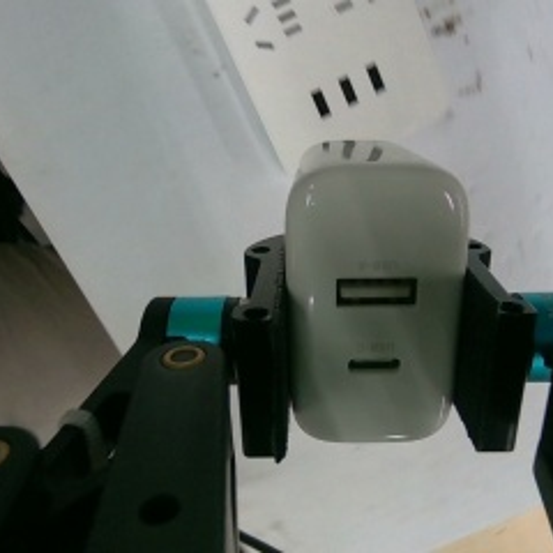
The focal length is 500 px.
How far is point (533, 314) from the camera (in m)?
0.082
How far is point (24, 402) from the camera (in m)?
0.425
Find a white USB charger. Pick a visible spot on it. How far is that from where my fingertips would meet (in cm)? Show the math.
Where the fingertips would meet: at (352, 305), depth ≈ 11.2 cm
White USB charger: at (376, 307), depth ≈ 9.3 cm
Ahead = object depth − fingertip depth = 9.3 − 11.2 = -1.9 cm
Right of the fingertips ≈ 0.3 cm
Down from the fingertips ≈ -0.1 cm
Total distance = √(ahead² + right² + down²) = √((-1.9)² + 0.3² + (-0.1)²) = 1.9 cm
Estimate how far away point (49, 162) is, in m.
0.261
